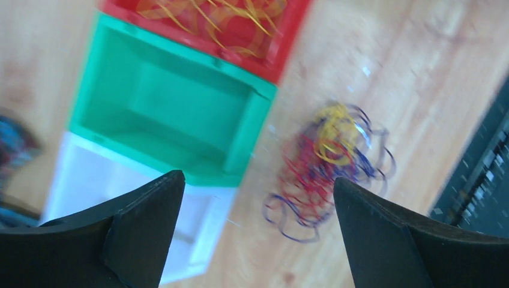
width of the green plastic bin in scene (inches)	4.7
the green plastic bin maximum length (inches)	7.1
